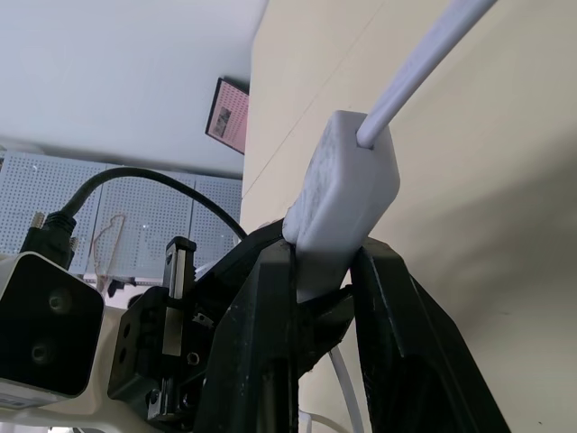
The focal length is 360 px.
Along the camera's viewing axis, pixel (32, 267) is one hundred nineteen millimetres out.
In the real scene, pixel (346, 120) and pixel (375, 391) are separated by fifty-five millimetres, point to point.
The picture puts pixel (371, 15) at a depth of three hundred nine millimetres.
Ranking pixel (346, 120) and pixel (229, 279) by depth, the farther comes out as pixel (229, 279).
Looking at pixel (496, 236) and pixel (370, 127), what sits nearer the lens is pixel (370, 127).
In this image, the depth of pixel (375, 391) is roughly sixty-eight millimetres.
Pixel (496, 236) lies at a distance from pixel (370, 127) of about one hundred twenty-one millimetres.
